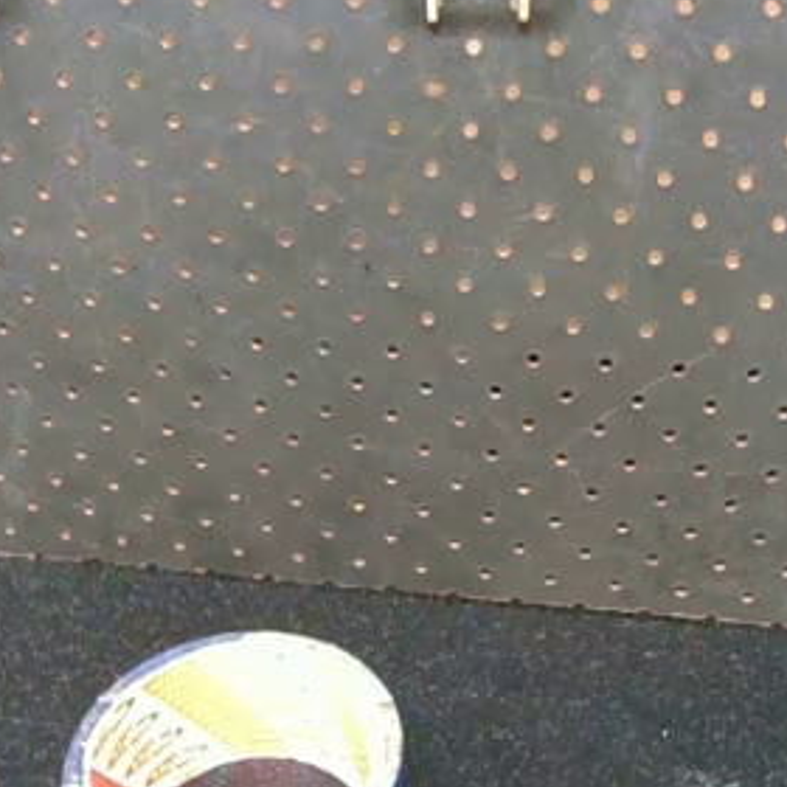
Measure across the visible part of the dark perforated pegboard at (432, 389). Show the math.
True size ≈ 20.4 cm
Edges: (432, 32), (432, 588)
Apparent size = 588 − 32 = 556 px
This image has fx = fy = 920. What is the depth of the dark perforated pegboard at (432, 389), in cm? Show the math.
Depth = focal length × true size / apparent size = 920 × 20.4 / 556 = 33.8 cm
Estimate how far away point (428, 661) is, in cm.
34.5
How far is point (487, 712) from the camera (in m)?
0.323
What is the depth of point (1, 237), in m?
0.342
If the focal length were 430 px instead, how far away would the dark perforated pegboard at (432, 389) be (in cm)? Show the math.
Depth = focal length × true size / apparent size = 430 × 20.4 / 556 = 15.8 cm
